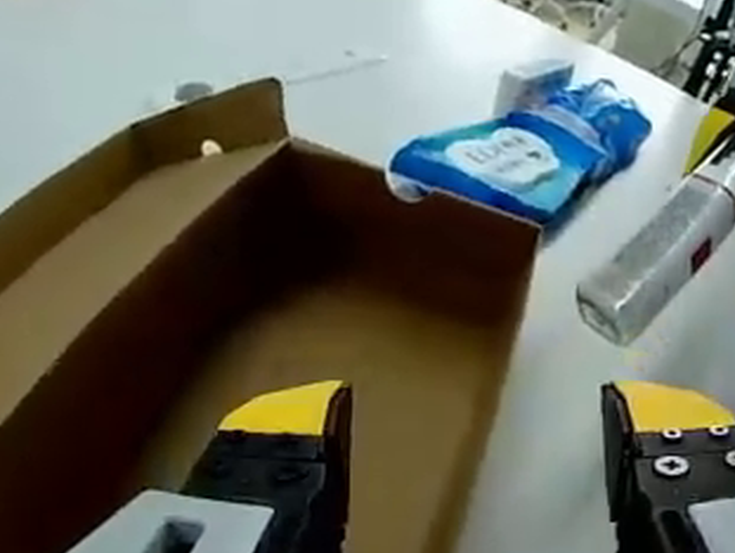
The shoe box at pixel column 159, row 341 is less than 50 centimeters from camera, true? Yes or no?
Yes.
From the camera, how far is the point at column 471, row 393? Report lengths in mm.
Roughly 278 millimeters from the viewpoint.
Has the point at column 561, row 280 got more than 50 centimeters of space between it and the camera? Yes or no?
No.
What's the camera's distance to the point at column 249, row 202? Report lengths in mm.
The point at column 249, row 202 sits about 263 millimeters away.
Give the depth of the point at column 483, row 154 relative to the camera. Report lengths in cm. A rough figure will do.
The depth is 39 centimeters.
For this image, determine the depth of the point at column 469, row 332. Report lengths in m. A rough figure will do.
Its depth is about 0.31 meters.
